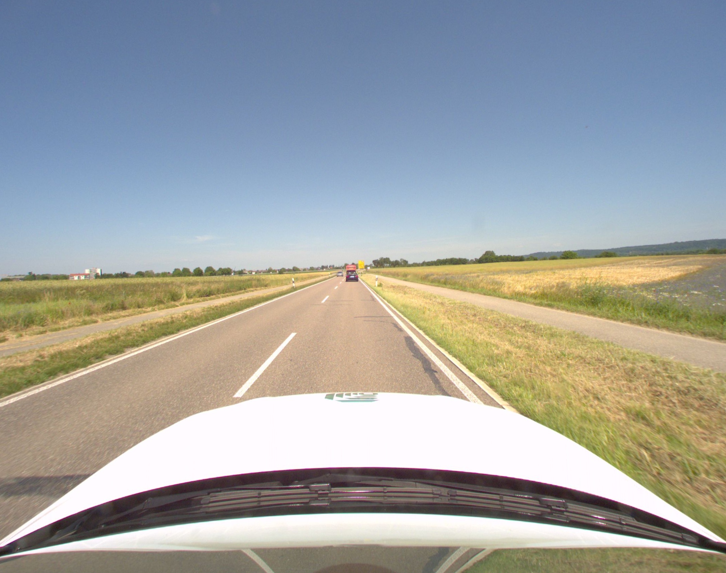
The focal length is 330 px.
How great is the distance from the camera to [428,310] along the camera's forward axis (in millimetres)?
11958

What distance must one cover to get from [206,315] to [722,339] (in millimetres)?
13611

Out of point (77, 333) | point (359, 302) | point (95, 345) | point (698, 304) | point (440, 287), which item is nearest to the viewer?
point (95, 345)

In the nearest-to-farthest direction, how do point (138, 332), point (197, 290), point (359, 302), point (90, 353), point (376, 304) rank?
point (90, 353), point (138, 332), point (376, 304), point (359, 302), point (197, 290)

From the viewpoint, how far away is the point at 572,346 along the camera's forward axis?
22.5 feet

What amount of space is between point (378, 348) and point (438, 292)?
54.1 feet

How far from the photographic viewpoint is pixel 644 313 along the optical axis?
10.3 metres

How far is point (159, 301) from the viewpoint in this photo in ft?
62.8

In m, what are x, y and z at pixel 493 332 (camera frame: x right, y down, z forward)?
(3.12, 1.09, 8.09)

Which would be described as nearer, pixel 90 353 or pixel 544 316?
pixel 90 353

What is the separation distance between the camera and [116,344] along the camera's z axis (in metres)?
6.79

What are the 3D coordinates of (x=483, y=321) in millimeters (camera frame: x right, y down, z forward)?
(3465, 997, 9673)

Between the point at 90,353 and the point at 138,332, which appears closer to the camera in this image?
the point at 90,353

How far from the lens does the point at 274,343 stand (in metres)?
6.86

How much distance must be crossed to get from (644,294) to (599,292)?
1487mm

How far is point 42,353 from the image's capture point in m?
5.84

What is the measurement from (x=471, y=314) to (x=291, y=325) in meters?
6.08

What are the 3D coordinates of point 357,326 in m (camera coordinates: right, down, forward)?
(-0.17, 1.05, 8.94)

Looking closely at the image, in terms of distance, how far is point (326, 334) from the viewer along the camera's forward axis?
792 cm

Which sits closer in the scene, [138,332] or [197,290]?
[138,332]

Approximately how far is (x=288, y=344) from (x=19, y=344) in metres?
8.14

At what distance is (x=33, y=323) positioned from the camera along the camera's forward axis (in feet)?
37.5

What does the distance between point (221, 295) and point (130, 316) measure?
40.4 feet
